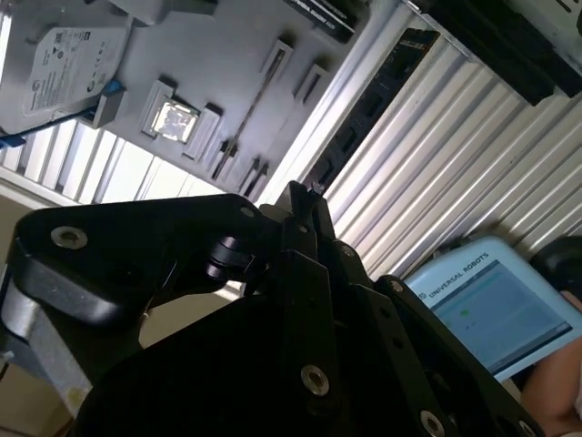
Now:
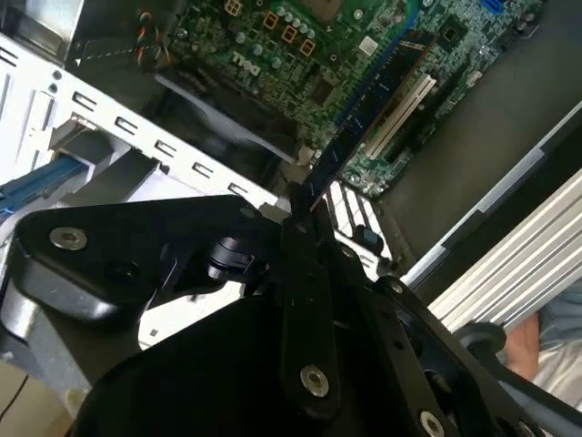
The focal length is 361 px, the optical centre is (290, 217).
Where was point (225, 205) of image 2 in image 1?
on the gripper
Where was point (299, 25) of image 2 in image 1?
out of view
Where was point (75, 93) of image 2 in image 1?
out of view
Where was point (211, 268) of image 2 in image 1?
on the gripper
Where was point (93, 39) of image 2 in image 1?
out of view
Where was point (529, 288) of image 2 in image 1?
out of view
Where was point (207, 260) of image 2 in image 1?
on the gripper
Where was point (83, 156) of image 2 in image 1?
out of view
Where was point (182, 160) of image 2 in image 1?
out of view
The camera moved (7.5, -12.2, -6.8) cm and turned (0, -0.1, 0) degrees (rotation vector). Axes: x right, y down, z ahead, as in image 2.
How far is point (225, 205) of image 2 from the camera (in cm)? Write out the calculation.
In image 1: it moves with the camera, so can't triangulate
Depth by eye ≈ 11.0 cm
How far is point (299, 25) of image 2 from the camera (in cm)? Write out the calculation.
In image 1: out of view, so can't triangulate
Depth by eye ≈ 29.7 cm
